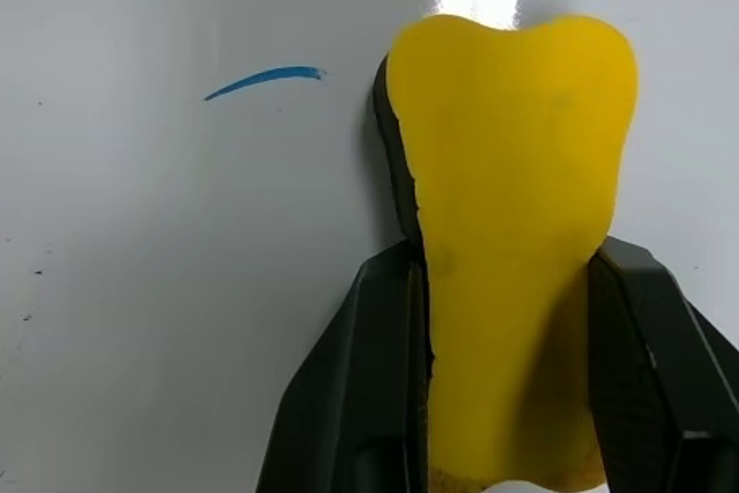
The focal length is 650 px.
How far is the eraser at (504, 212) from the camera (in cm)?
9.1
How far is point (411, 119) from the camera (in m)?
0.085
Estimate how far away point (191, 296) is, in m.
0.103
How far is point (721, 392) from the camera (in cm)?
6.6
